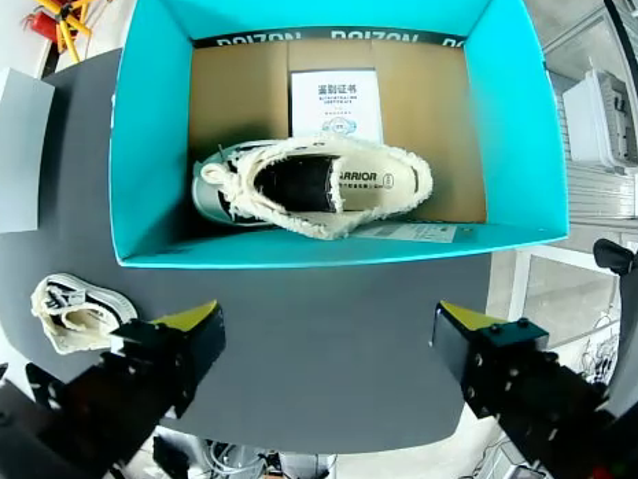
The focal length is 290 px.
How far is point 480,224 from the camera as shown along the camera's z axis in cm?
31.5

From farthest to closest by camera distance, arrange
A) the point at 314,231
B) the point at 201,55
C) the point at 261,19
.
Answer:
the point at 201,55
the point at 261,19
the point at 314,231

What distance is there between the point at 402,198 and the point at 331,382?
27.1cm

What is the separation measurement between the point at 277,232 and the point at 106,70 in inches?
16.83

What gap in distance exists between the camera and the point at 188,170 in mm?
340

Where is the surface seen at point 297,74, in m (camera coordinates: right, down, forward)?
(-0.030, -0.208, 0.325)

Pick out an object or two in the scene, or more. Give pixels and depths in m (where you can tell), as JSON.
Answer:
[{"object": "shoebox", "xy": [152, 126], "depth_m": 0.250}, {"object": "white card", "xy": [335, 103], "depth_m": 0.329}, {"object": "shoe", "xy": [80, 310]}]

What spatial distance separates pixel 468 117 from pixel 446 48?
0.346 ft

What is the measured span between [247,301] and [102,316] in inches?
9.99

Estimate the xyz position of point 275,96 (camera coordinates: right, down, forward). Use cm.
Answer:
(-5.7, -17.8, 33.0)

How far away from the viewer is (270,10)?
9.95 inches

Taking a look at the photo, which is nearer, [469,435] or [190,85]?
[190,85]

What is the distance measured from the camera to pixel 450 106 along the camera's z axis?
31.9cm

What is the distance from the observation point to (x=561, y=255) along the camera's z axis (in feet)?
2.09

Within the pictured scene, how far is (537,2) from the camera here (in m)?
0.34

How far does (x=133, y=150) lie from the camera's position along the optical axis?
22.1 centimetres

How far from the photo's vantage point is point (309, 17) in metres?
0.27

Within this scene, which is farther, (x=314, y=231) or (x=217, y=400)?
(x=217, y=400)
